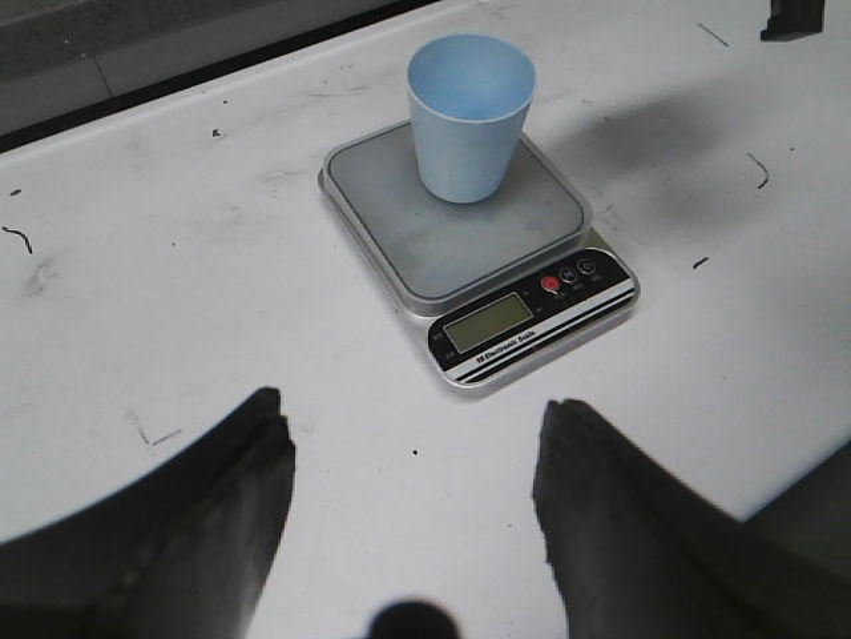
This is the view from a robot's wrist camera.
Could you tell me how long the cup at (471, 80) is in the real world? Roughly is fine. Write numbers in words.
Four inches
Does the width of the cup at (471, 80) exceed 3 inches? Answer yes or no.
No
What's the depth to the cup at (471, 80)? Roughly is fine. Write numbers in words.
Sixteen inches
